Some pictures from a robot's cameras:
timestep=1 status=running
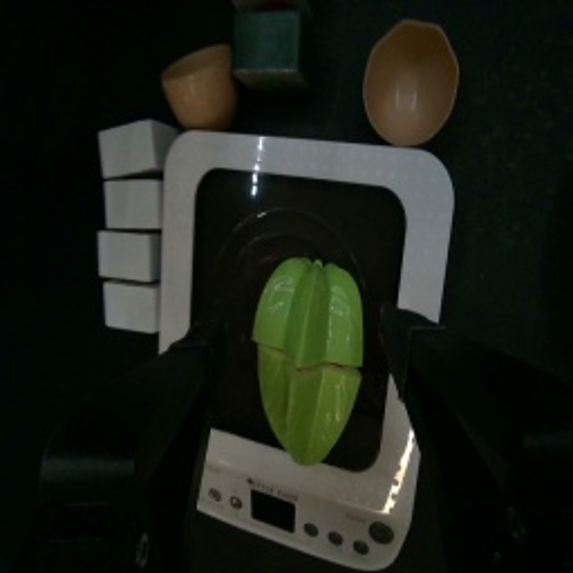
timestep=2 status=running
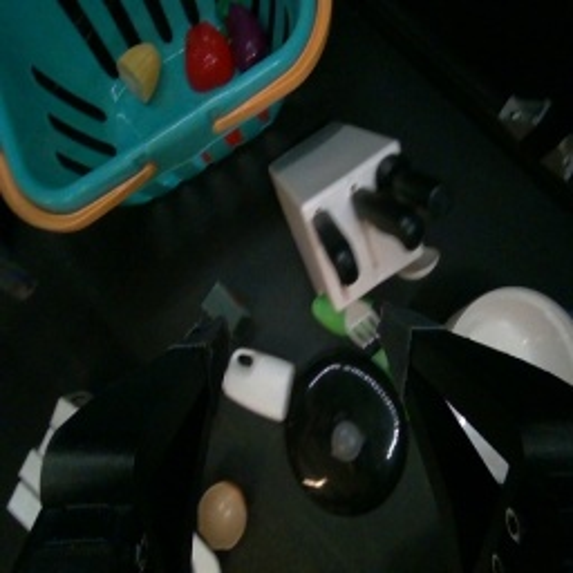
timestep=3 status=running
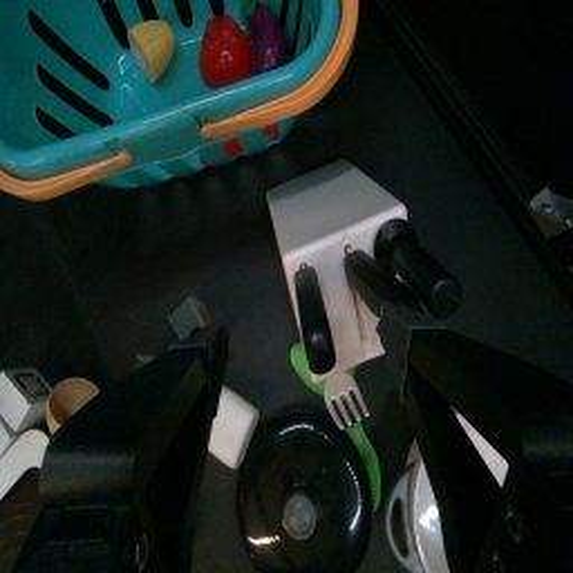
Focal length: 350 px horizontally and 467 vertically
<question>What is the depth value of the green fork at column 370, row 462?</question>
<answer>That's 28.5 cm.</answer>
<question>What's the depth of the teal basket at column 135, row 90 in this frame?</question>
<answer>About 35.3 cm.</answer>
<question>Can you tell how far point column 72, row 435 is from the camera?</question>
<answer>About 7.3 cm from the camera.</answer>
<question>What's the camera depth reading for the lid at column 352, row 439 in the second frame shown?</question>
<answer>29.7 cm or so.</answer>
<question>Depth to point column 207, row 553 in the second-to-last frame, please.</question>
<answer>Around 30.4 cm.</answer>
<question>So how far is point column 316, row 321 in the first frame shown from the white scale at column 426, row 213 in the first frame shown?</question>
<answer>Close to 7.1 cm.</answer>
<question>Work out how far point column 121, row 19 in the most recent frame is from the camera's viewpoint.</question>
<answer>Approximately 33.2 cm.</answer>
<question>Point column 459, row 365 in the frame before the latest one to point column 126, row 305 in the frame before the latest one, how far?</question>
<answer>Estimated: 34.2 cm.</answer>
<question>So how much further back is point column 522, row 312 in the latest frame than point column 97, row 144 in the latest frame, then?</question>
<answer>By about 9.2 cm.</answer>
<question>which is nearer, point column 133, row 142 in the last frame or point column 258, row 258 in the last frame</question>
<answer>Point column 133, row 142 in the last frame is nearer the lens.</answer>
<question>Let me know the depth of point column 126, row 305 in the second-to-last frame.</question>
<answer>It's about 36.0 cm away.</answer>
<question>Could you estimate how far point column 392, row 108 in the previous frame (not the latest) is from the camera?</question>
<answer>Around 35.9 cm.</answer>
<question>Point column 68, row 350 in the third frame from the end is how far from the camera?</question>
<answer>About 27.4 cm.</answer>
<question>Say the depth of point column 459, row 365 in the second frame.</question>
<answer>I'd say 9.2 cm.</answer>
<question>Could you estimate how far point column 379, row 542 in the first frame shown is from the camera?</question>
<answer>Point column 379, row 542 in the first frame shown sits about 18.9 cm away.</answer>
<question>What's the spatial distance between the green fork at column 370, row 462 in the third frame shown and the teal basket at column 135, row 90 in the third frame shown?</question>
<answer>Around 34.5 cm, point to point.</answer>
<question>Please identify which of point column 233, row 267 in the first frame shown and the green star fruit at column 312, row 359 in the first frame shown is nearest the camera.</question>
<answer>It's the green star fruit at column 312, row 359 in the first frame shown.</answer>
